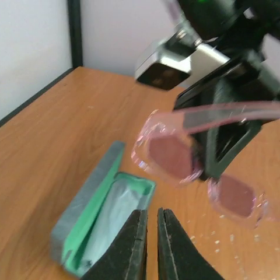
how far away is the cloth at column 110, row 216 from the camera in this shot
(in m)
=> About 0.312 metres.
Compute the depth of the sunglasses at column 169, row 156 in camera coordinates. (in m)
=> About 0.179 metres from the camera.
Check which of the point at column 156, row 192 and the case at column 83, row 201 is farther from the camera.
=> Looks like the point at column 156, row 192.
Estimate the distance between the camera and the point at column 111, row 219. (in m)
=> It's roughly 0.311 metres from the lens.
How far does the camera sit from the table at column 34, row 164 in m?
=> The table at column 34, row 164 sits about 0.388 metres away.
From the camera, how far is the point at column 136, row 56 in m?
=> The point at column 136, row 56 sits about 0.712 metres away.
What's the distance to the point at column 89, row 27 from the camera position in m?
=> Roughly 0.697 metres from the viewpoint.
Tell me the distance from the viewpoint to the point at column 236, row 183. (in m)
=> Roughly 0.209 metres from the viewpoint.
